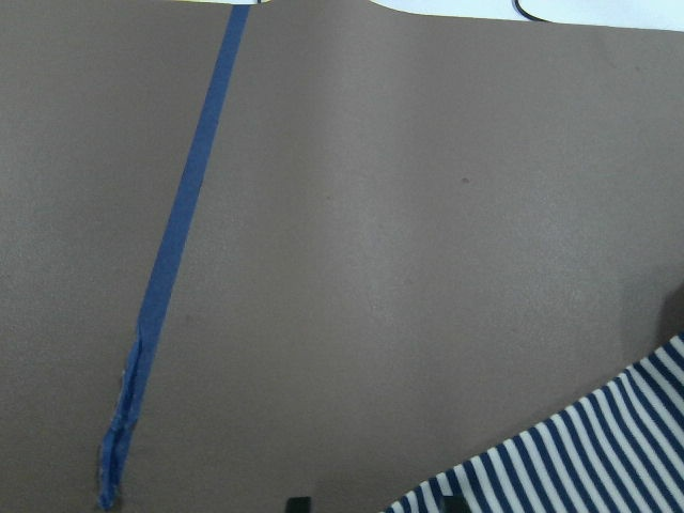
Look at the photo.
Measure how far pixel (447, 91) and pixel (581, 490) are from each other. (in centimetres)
Somewhere around 18 cm.

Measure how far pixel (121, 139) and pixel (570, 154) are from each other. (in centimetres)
Somewhere around 21 cm.

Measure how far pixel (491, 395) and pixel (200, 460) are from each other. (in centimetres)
Somewhere around 10 cm.

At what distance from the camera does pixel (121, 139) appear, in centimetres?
Depth: 23 cm.

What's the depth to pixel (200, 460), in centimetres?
About 16 cm from the camera.

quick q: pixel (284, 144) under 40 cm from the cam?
Yes

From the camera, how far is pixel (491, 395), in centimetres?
18 cm, roughly.

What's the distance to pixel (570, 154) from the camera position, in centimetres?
It's roughly 23 cm from the lens.

